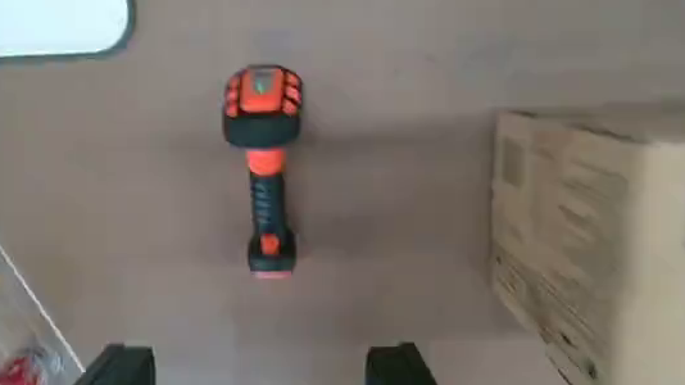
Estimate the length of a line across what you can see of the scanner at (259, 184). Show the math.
Real size ≈ 19.9 cm
Endpoints: (255, 275), (265, 65)
Size in the image = √((265 - 255)² + (275 - 65)²) = 210 px
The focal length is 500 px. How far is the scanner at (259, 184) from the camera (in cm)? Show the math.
Depth = focal length · real size / size in the image = 500 · 19.9 / 210 = 47.4 cm
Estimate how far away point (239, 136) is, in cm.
42.1
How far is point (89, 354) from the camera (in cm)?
58.7
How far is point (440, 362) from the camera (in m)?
0.58
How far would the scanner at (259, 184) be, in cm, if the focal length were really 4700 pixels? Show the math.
Depth = focal length · real size / size in the image = 4700 · 19.9 / 210 = 445.4 cm
